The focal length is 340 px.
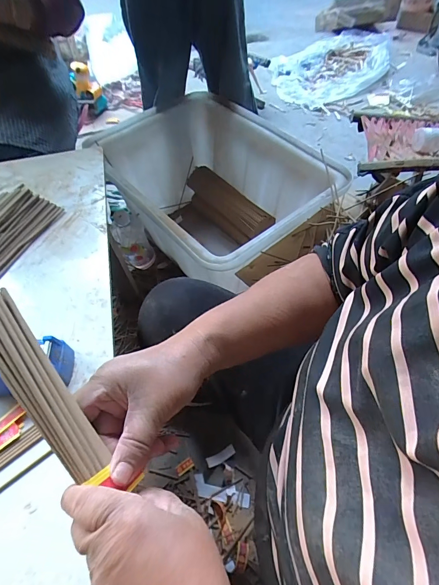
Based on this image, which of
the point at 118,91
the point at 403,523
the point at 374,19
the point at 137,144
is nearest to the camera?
the point at 403,523

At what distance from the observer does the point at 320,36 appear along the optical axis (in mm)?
1872

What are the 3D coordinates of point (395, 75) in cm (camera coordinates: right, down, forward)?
(80.2, -98.9, 156.0)

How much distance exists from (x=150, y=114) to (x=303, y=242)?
0.614 meters

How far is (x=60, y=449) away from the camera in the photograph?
0.220 metres

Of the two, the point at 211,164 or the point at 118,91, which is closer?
the point at 211,164

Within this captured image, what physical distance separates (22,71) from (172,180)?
0.453 metres

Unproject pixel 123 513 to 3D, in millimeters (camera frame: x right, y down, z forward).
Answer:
(-54, 124, 192)

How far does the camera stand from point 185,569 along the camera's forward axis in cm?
18.1

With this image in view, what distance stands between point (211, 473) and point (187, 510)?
0.566 metres

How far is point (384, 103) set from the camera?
1.478 metres

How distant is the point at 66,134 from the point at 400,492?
1012mm

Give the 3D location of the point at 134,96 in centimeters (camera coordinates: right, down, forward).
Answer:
(-39.0, -90.2, 157.8)

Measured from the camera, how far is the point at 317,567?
0.574ft

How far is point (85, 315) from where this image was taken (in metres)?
0.467

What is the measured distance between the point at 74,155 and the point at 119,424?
591 mm

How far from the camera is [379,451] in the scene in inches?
7.34

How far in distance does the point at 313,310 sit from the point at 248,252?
0.357m

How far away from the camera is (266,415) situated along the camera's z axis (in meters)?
0.449

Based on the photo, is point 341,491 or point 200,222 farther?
point 200,222

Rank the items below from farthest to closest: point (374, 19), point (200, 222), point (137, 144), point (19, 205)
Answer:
point (374, 19)
point (200, 222)
point (137, 144)
point (19, 205)

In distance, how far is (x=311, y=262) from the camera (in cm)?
34.1

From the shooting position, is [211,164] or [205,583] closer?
[205,583]
